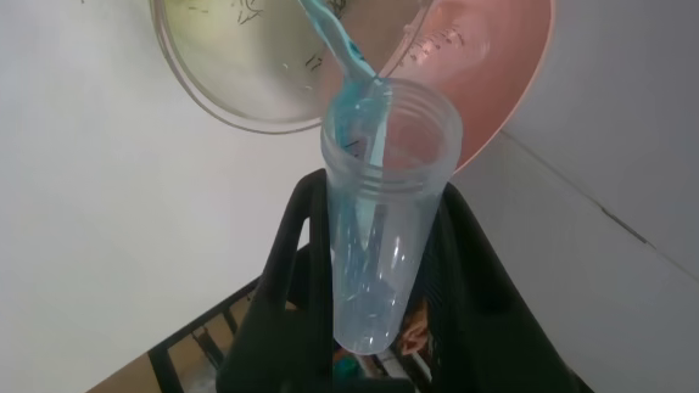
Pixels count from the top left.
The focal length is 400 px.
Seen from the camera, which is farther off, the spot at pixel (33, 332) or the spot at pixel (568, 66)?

the spot at pixel (568, 66)

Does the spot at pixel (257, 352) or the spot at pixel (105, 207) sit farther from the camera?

the spot at pixel (105, 207)

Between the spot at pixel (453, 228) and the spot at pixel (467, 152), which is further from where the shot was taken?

the spot at pixel (467, 152)

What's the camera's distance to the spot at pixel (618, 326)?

0.438 meters

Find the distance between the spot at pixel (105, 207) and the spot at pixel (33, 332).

0.118 meters

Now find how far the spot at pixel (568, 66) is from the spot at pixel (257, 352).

0.336 meters

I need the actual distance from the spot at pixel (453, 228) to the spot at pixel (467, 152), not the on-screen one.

0.207 meters

